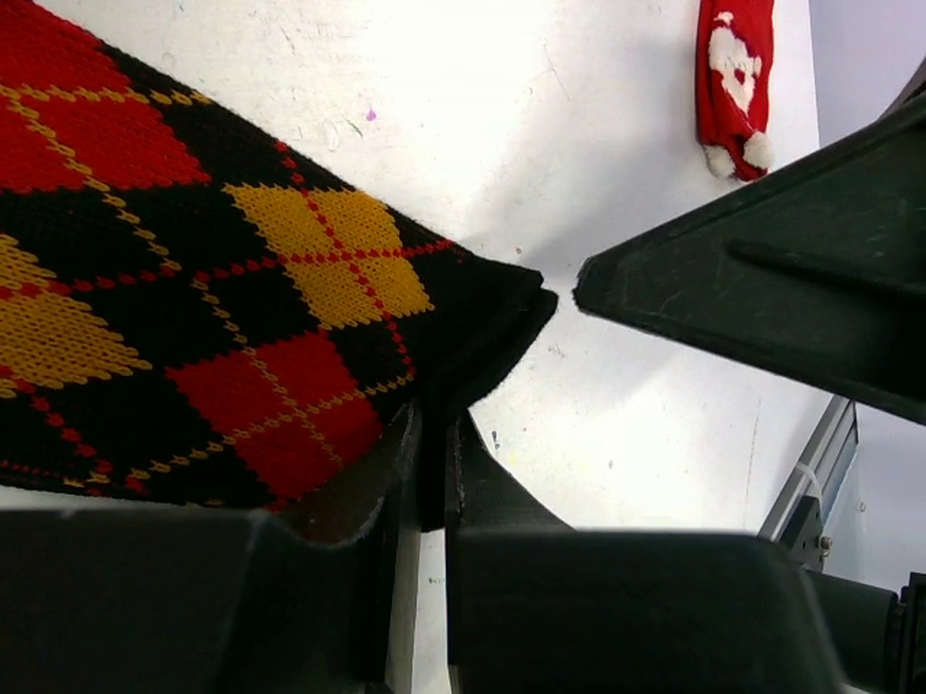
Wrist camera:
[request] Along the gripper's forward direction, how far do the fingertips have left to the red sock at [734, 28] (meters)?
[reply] 0.235 meters
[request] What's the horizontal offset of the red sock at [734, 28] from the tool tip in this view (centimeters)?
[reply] right: 14.5 centimeters
